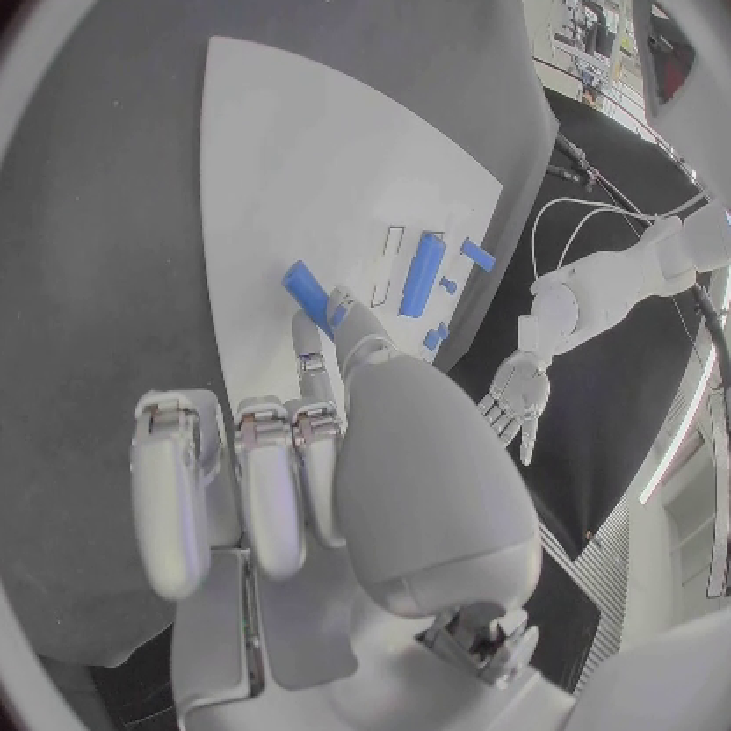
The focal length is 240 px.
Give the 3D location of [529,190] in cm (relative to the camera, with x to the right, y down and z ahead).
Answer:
(42.4, -36.9, 46.2)

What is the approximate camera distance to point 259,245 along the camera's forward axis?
0.354ft

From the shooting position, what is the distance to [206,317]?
0.110 metres

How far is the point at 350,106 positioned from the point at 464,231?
222 millimetres

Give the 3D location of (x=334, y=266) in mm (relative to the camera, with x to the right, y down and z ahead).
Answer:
(-21, -54, 154)

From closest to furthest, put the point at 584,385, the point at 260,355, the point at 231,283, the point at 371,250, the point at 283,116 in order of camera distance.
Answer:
the point at 283,116 < the point at 231,283 < the point at 260,355 < the point at 371,250 < the point at 584,385

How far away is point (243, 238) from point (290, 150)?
0.041 meters

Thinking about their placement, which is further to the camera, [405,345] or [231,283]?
[405,345]

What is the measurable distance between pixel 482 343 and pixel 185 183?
3.231 ft

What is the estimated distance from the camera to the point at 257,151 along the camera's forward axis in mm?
83

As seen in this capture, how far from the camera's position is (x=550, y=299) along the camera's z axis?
0.308 meters

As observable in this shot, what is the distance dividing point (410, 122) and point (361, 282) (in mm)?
104

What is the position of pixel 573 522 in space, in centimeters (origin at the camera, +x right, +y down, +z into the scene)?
(102.6, 62.6, 78.9)

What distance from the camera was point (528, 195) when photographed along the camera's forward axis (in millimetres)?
467

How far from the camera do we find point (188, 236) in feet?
0.275

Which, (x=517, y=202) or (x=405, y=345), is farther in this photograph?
(x=517, y=202)

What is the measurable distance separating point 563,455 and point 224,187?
1.209 metres

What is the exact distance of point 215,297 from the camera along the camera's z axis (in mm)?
103

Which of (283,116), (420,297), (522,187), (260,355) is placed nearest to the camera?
(283,116)

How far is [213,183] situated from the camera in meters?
0.077

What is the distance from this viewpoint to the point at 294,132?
8.9 cm

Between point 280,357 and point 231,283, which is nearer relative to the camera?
point 231,283

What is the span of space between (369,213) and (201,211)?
0.106 m
